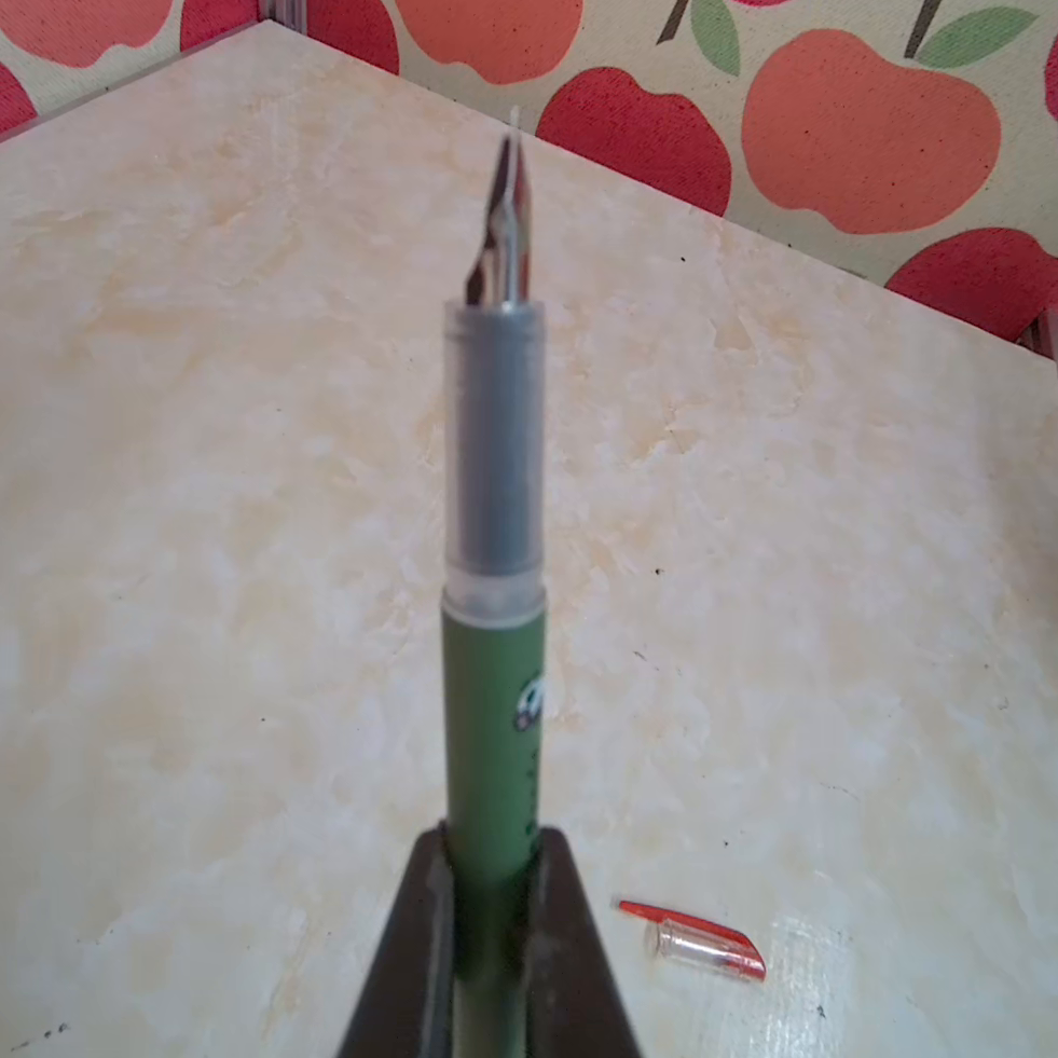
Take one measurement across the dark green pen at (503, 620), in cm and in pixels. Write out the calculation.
True size ≈ 1.1 cm
Endpoints: (442, 620), (545, 620)
Size in pixels = 545 - 442 = 103 px
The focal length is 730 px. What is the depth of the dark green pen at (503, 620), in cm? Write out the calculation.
Distance from the camera = focal length * true size / size in pixels = 730 * 1.1 / 103 = 7.8 cm
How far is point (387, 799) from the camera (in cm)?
26.9
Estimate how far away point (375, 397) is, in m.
0.39
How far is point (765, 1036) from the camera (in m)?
0.24
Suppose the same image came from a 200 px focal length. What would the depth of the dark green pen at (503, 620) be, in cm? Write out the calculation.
Distance from the camera = focal length * true size / size in pixels = 200 * 1.1 / 103 = 2.1 cm
